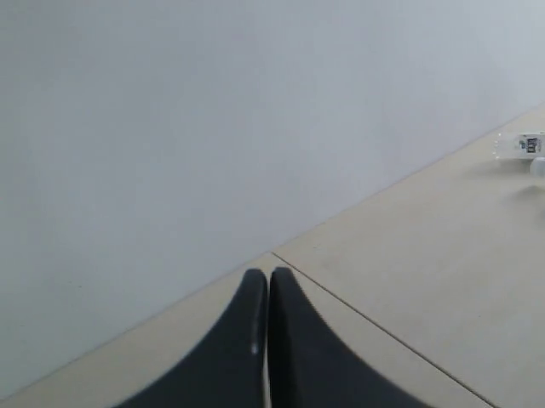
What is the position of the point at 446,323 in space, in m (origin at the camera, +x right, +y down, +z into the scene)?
(0.242, 0.190, 0.585)

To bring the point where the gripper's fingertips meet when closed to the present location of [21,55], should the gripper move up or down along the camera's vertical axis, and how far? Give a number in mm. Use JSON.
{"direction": "up", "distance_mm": 223}

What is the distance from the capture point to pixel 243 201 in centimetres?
83.9

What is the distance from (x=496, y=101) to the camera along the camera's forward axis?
3.704 ft

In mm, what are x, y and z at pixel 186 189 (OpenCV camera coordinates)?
(-157, 5, 779)

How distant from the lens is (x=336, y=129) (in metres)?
0.906

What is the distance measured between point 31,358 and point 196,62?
0.579 meters

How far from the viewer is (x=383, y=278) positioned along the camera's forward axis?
2.342ft

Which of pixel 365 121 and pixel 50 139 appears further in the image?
pixel 365 121

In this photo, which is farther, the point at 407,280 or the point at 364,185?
the point at 364,185

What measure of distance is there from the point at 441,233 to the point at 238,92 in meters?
0.460

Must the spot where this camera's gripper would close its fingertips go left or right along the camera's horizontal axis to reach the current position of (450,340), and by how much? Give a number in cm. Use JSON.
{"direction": "right", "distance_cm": 23.6}

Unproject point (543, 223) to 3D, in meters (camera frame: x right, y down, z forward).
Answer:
(0.467, 0.063, 0.727)

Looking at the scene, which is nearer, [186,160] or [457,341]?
[457,341]

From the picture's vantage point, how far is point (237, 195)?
0.830m

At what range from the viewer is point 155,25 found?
0.691 meters

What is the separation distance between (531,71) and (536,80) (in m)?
0.033

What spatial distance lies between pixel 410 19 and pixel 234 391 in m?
1.006

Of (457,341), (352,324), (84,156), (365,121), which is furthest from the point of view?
(365,121)

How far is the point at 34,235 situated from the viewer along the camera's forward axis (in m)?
0.680

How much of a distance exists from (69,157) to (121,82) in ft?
0.484

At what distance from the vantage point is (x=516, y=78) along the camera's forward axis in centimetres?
114.7

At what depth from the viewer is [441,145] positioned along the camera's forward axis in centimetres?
107.0

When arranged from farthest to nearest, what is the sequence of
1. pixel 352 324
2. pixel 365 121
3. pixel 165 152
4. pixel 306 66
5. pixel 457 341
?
pixel 365 121
pixel 306 66
pixel 165 152
pixel 352 324
pixel 457 341

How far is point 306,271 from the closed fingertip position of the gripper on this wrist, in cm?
69.6

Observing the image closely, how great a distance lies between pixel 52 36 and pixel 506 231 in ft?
2.622

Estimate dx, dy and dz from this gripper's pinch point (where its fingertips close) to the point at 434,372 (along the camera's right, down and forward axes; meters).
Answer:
(0.201, 0.197, 0.399)
